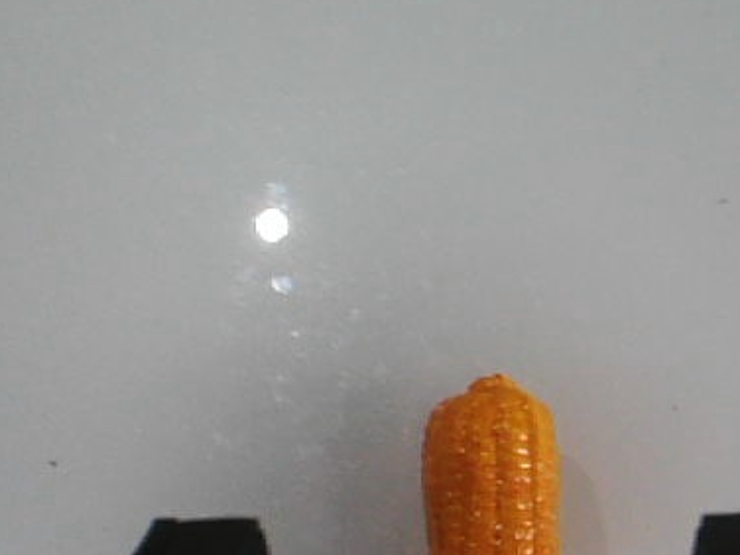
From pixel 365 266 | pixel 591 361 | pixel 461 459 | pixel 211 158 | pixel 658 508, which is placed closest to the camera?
pixel 461 459

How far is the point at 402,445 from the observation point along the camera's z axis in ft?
1.142

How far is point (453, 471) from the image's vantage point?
11.73 inches

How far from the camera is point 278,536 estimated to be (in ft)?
1.129

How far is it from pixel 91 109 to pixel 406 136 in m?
0.137

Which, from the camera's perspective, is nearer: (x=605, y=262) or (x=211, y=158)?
(x=605, y=262)

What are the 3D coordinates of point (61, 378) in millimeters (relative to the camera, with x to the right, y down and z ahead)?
(-117, 39, 383)

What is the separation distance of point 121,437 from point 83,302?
2.33 inches

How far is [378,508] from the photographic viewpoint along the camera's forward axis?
34.1 centimetres

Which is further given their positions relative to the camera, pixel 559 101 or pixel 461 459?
pixel 559 101

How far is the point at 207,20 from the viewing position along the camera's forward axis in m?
0.438

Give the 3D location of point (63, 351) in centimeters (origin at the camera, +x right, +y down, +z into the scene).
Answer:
(-11.7, 2.9, 38.8)

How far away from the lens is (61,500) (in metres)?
0.364

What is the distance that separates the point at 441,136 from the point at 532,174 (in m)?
0.041

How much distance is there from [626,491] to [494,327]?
0.076m

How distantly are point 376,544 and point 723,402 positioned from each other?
132 millimetres

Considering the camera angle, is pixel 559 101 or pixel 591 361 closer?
pixel 591 361

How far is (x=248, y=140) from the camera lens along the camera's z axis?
1.344 feet

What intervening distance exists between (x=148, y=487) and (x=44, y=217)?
125 millimetres

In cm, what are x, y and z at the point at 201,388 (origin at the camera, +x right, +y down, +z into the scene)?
(-6.3, 4.2, 37.1)

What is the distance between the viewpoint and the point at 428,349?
36.0 cm

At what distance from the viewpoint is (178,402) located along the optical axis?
370mm

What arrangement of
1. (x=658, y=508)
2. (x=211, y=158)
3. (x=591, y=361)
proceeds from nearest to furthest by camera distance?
1. (x=658, y=508)
2. (x=591, y=361)
3. (x=211, y=158)
